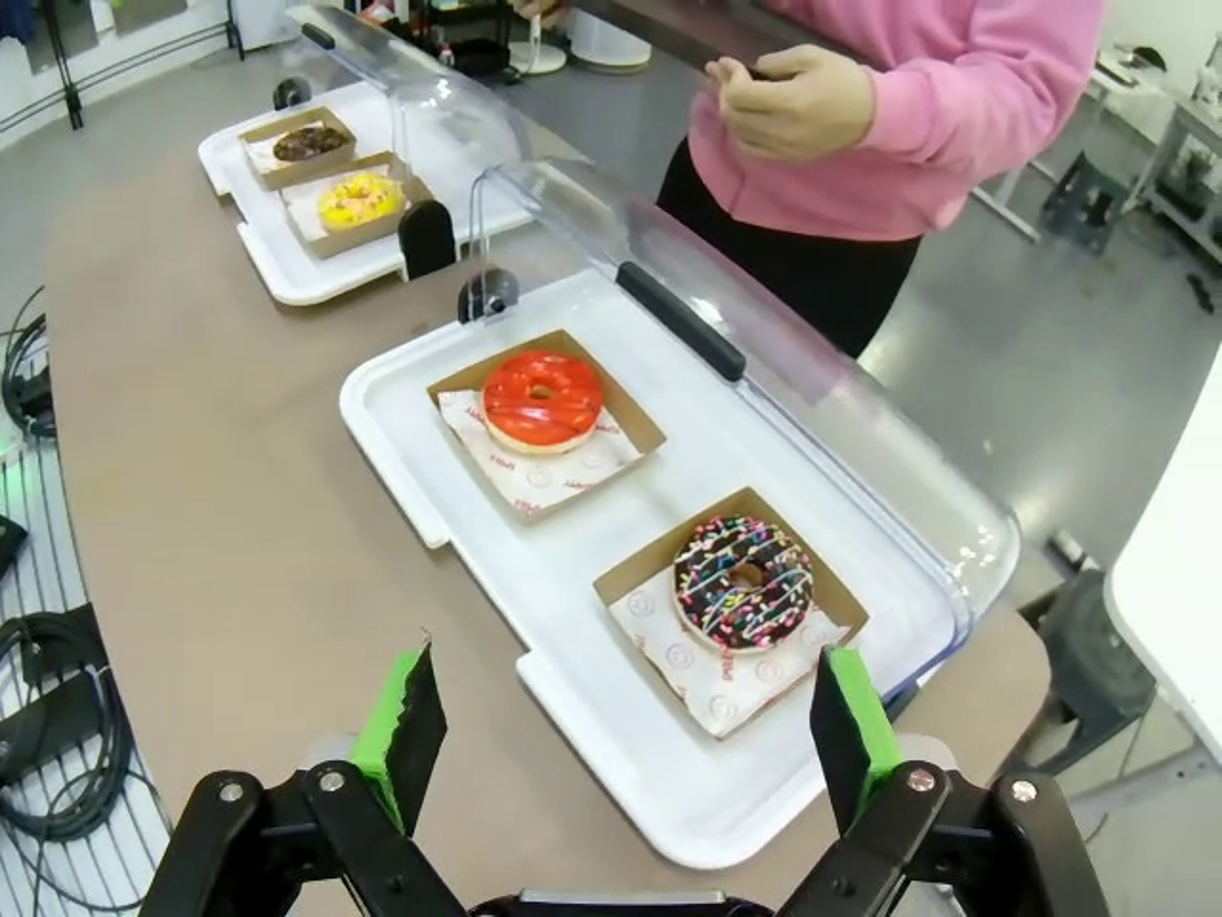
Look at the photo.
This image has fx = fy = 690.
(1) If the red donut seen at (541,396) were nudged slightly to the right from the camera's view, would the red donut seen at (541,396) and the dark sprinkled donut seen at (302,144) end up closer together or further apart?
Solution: further apart
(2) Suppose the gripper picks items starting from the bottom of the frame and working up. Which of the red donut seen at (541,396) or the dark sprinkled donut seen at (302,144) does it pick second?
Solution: the dark sprinkled donut
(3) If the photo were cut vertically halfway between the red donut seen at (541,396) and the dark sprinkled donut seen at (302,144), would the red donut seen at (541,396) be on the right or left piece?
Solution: right
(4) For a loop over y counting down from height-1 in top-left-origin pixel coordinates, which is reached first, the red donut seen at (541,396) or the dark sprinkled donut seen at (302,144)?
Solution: the red donut
